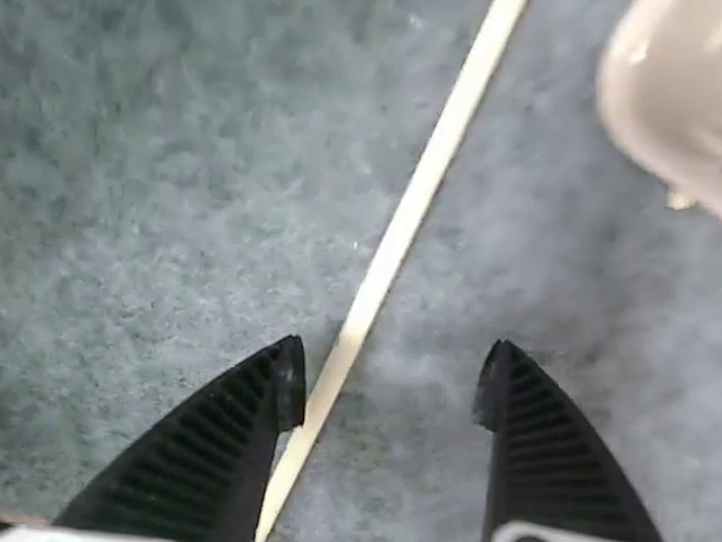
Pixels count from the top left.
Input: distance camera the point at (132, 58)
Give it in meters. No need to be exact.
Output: 0.13
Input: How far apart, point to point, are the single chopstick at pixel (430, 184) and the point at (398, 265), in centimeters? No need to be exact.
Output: 2
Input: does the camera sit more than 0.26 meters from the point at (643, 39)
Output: no
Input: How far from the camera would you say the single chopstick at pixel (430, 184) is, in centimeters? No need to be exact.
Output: 14
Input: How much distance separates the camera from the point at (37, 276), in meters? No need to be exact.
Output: 0.15
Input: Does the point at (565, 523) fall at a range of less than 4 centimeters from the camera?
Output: no
